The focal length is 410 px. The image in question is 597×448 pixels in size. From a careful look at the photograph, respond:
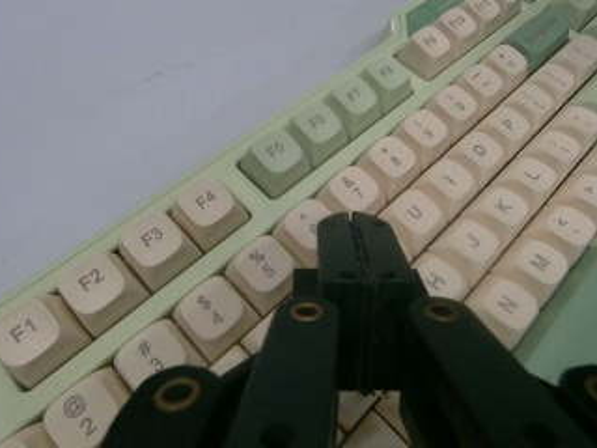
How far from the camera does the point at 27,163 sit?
18.1 centimetres

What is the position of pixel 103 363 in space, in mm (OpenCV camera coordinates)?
(-52, 37, 108)

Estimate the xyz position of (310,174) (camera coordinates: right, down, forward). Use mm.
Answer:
(4, -17, 140)

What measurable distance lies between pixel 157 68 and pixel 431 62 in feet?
0.46

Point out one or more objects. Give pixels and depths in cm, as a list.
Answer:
- keyboard [491, 168]: 14.1 cm

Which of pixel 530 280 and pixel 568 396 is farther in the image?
pixel 530 280

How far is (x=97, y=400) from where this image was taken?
3.85 inches

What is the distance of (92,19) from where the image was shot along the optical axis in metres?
0.24

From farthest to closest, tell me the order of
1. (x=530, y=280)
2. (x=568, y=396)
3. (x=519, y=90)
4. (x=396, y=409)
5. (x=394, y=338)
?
1. (x=519, y=90)
2. (x=530, y=280)
3. (x=396, y=409)
4. (x=394, y=338)
5. (x=568, y=396)

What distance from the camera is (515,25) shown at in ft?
0.60

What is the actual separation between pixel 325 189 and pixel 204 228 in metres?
0.04

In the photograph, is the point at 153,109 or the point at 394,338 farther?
the point at 153,109

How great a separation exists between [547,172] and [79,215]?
179 mm

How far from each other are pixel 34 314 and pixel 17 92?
0.500ft

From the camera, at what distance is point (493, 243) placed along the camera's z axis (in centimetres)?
12.4

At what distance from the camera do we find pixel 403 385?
0.07 metres

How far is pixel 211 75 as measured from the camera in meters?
0.21

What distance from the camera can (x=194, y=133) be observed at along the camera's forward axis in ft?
0.62
